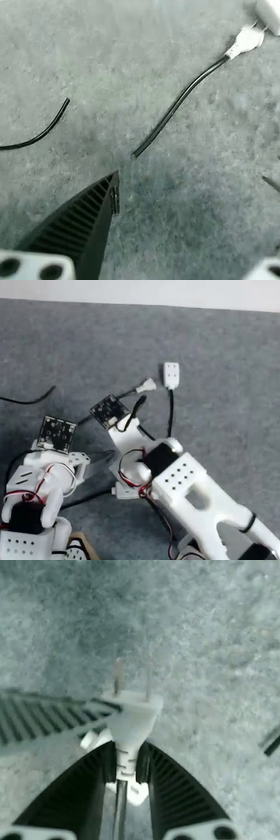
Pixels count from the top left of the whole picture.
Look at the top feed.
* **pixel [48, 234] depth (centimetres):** 9
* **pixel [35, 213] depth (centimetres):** 22
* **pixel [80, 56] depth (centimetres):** 30
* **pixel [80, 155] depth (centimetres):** 24
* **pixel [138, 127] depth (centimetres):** 24
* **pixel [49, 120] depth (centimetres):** 26
